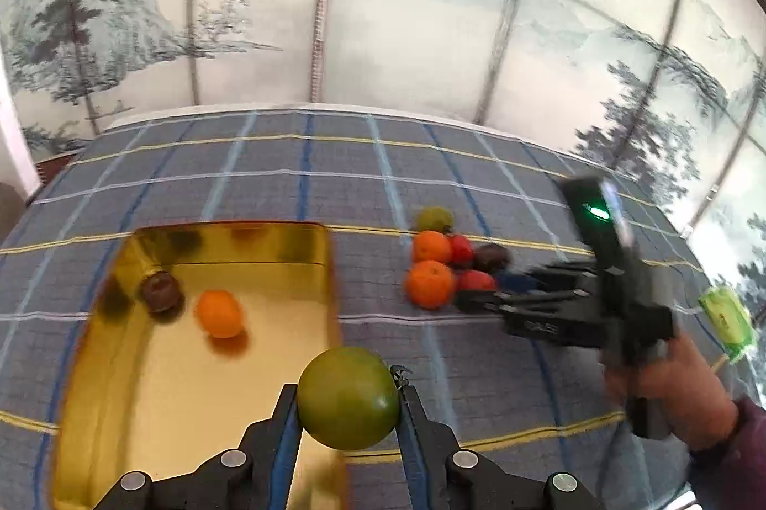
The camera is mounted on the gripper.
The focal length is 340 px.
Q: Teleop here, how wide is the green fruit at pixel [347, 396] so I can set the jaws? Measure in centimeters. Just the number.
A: 3.5
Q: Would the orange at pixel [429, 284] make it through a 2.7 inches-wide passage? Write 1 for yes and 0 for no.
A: 1
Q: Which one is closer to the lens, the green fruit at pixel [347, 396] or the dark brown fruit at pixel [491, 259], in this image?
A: green fruit
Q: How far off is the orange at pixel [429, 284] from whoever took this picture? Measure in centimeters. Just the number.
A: 26.4
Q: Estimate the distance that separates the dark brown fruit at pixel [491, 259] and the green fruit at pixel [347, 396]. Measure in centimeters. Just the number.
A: 24.3
